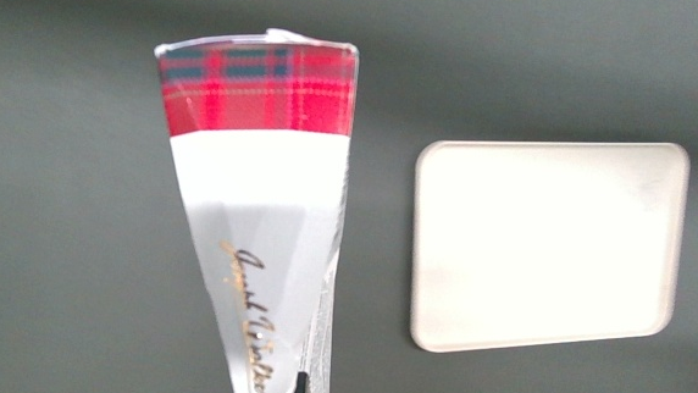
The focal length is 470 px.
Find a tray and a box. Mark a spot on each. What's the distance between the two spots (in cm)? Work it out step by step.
Tray: at (552, 242), depth: about 61.5 cm
Box: at (259, 223), depth: about 10.0 cm
Gap in the image plane: about 32.6 cm
Depth gap = 61.5 - 10.0 = 51.5 cm
Distance = sqrt(gap in the image plane^2 + depth gap^2) = sqrt(32.6^2 + 51.5^2) = 61.0 cm
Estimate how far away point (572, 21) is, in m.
0.580
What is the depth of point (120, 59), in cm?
50.0
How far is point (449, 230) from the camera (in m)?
0.590
